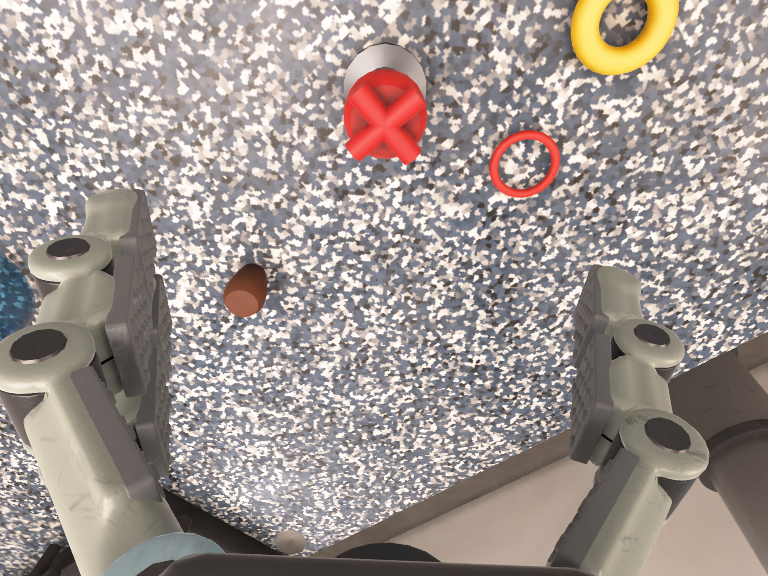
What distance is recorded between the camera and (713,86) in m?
0.325

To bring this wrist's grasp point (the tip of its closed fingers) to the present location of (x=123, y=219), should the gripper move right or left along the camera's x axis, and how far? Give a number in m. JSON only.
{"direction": "left", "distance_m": 0.056}

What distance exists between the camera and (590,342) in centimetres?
12.0

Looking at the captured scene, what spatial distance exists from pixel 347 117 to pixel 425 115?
4.0cm

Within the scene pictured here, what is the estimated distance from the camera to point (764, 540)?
604mm

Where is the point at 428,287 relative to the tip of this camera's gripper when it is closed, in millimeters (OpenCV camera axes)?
(38, 3, 266)

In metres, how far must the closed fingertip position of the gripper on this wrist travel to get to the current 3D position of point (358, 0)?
0.224

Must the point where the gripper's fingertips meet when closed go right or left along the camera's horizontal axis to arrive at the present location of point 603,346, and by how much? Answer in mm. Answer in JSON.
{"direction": "right", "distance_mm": 51}

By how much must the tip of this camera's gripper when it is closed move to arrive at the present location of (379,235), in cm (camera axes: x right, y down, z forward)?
(-0.1, -3.6, 23.9)

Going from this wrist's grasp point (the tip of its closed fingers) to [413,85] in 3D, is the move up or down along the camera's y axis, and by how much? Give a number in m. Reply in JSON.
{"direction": "up", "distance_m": 0.099}

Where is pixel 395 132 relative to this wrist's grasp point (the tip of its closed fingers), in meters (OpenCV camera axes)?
(0.008, -0.074, 0.110)

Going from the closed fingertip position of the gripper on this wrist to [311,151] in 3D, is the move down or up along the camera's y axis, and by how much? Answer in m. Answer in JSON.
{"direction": "up", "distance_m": 0.089}

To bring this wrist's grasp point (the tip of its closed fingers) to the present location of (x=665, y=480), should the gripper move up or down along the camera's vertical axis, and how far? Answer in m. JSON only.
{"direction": "down", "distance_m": 0.037}

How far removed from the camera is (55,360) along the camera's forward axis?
3.12 inches

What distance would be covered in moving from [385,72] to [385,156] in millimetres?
42

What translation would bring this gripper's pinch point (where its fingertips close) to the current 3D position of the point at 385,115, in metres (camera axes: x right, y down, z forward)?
(0.003, -0.081, 0.107)

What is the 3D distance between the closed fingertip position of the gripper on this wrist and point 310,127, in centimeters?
22.5

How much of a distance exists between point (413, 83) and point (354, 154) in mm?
47

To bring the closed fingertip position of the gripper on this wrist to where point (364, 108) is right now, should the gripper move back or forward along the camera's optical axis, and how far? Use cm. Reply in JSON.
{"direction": "forward", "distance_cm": 10.4}

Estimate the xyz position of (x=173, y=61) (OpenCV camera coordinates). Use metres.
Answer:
(-0.130, -0.140, 0.317)
